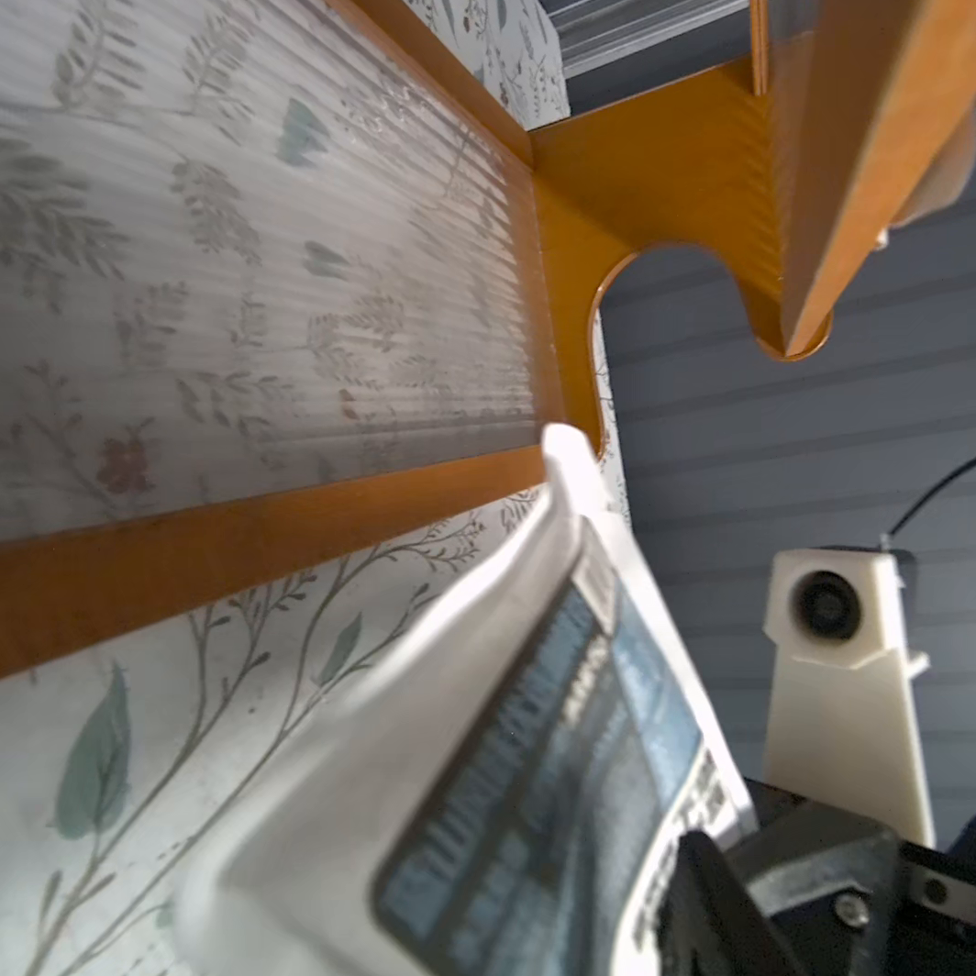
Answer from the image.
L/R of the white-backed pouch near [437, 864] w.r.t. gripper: left
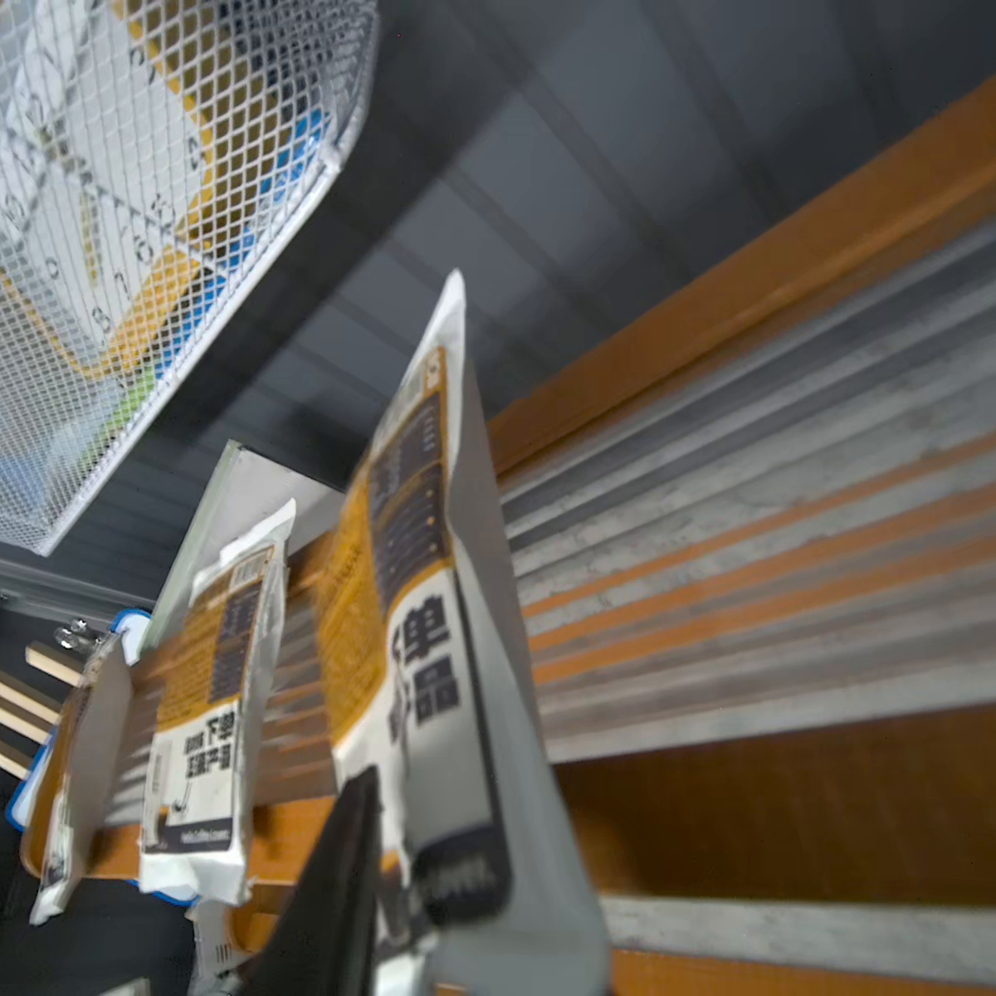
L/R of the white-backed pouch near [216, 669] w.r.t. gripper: left
